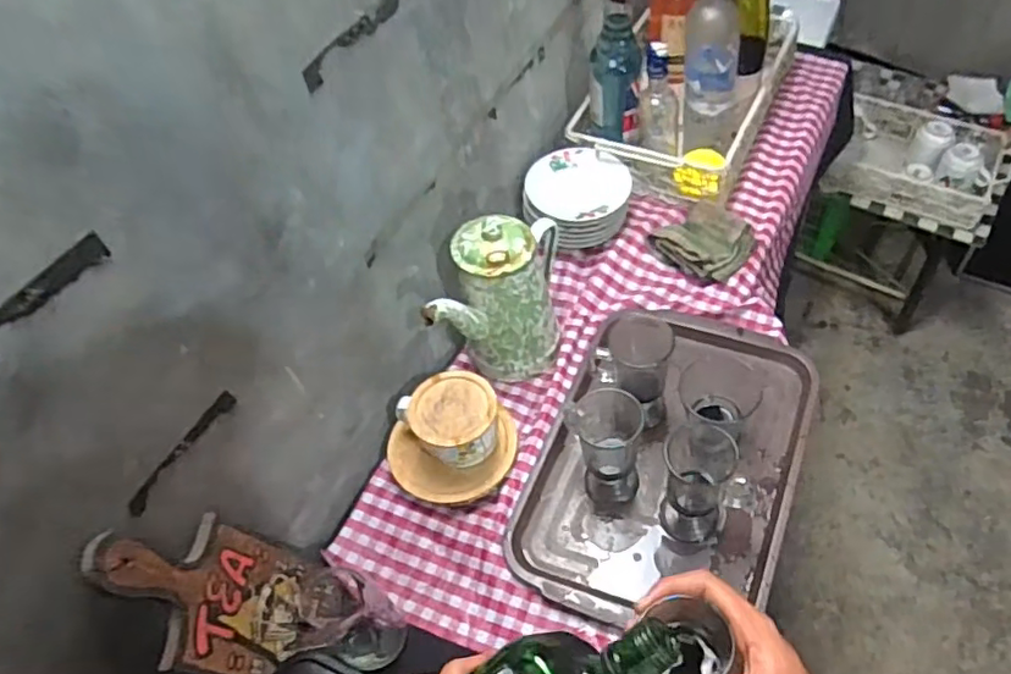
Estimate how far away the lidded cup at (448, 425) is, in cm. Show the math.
Opposite edges: (395, 409), (502, 409)
Physical span ≈ 12.8 cm
Span in pixels = 502 - 395 = 107 px
Focal length ≈ 680 px
Distance = focal length × physical span / span in pixels = 680 × 12.8 / 107 = 81.3 cm
